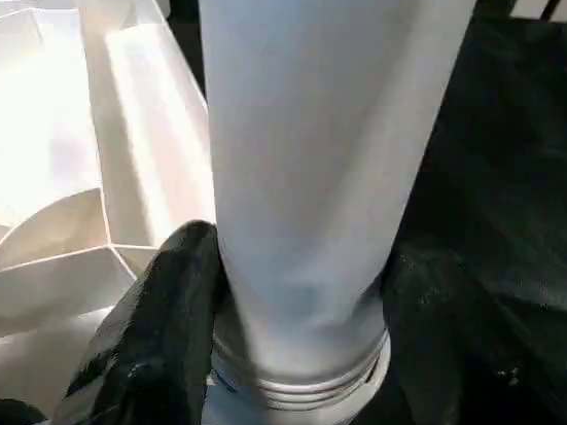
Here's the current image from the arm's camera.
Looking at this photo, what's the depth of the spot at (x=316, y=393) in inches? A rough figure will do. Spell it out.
four inches

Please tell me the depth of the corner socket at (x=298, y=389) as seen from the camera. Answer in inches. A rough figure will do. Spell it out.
four inches

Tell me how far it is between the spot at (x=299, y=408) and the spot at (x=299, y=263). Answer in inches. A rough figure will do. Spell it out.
two inches

